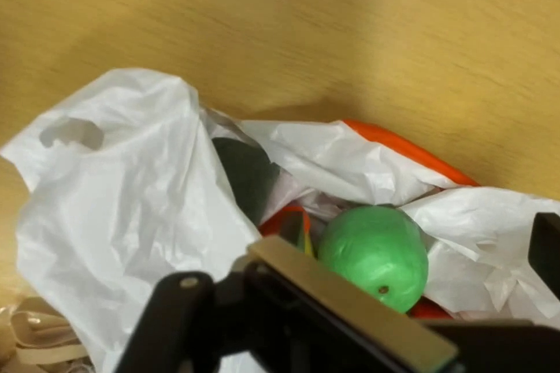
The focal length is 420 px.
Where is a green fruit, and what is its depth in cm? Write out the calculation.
Location: (372, 247)
Opposite edges: (333, 219), (426, 279)
Apparent size = sqrt((426 - 333)^2 + (279 - 219)^2) = 111 px
True size: about 7.5 cm
Distance from the camera = focal length * true size / apparent size = 420 * 7.5 / 111 = 28.4 cm
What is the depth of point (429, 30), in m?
0.317
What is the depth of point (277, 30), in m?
0.294
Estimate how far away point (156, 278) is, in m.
0.215
